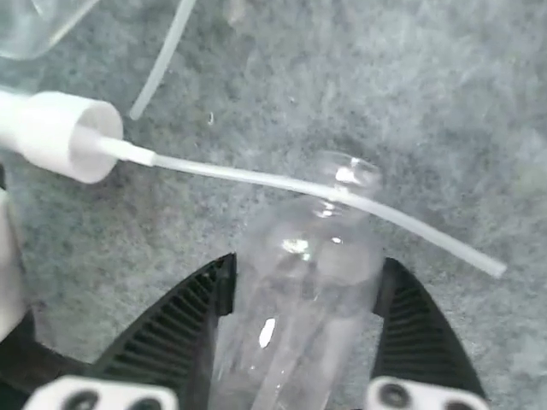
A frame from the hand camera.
<question>Quick one: depth of the point at (90,66) in inches? Number only.</question>
<answer>4.9</answer>
<question>How far off is the point at (313,86) from whoever took this picture in inches? Number only.</question>
<answer>4.8</answer>
<question>Guess how far the point at (255,31) is from the lens. In inches, please. Number only.</question>
<answer>4.6</answer>
<question>Give me the depth of the point at (61,40). In inches, please. Number only.</question>
<answer>4.8</answer>
<question>Checking: how far is the point at (313,86) from the point at (435,61) in inches? Number only.</question>
<answer>1.5</answer>
<question>What's the distance between the point at (453,31) and the point at (90,66) in inches? Number only.</question>
<answer>4.5</answer>
